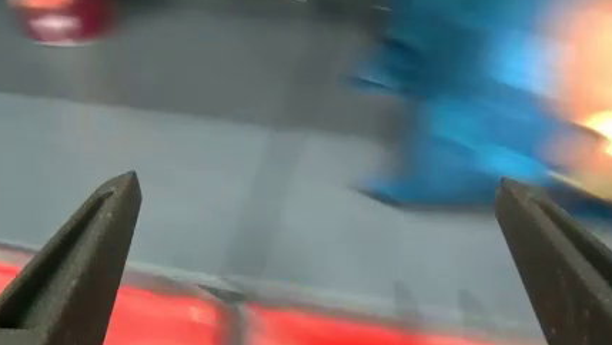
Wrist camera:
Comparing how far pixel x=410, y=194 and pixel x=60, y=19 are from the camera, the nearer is pixel x=410, y=194.
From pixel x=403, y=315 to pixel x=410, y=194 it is 6.1 cm.
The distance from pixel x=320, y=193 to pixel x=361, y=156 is 3.9 cm.
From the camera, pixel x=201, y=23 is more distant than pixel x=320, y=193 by 15.3 cm.
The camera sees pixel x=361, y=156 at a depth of 27.3 cm.
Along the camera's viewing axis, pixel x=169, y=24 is 40.1 cm out.
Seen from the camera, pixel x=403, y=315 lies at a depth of 19.6 cm.
